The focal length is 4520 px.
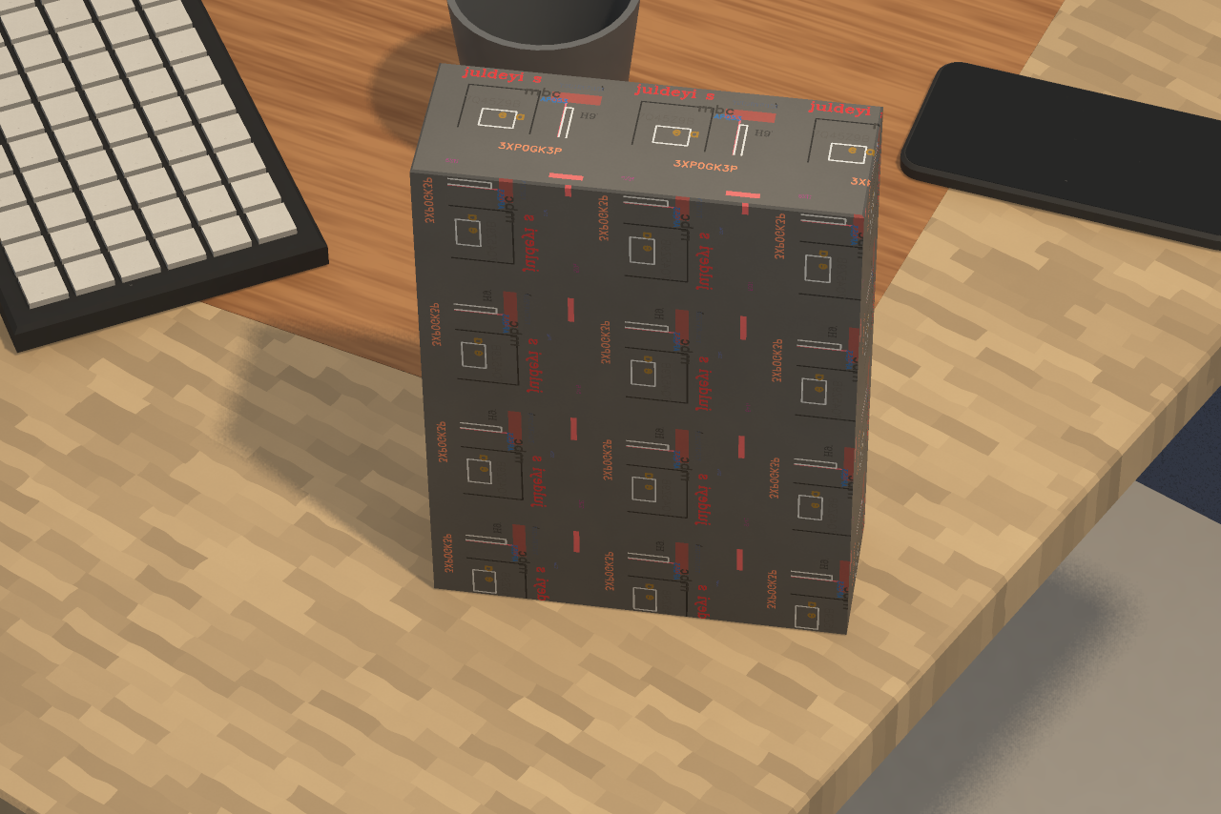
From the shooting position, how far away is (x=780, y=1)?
1916mm

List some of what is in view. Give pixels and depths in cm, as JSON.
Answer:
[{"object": "box", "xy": [646, 343], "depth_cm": 157.7}]

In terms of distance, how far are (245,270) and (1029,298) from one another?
311 mm

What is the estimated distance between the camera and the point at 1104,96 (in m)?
1.861

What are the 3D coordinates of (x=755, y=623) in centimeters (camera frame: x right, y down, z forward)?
(5.4, 8.1, 167.6)

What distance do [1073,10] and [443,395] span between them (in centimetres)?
42.6

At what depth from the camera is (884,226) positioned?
1.822 m

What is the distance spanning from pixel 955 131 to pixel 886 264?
0.249 feet

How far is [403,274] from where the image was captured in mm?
1806

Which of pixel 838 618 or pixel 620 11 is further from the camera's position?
pixel 620 11

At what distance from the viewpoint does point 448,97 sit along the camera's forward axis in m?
1.559

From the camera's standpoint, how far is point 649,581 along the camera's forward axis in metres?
1.668

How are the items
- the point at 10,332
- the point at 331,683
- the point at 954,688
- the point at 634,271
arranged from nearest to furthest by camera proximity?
the point at 634,271 → the point at 331,683 → the point at 10,332 → the point at 954,688

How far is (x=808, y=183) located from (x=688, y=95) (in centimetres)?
6.0

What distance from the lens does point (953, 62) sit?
1877 mm

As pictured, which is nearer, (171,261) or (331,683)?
(331,683)

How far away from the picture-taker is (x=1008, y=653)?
2.650 m

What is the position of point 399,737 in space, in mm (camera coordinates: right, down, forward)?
(-77, 120, 1642)
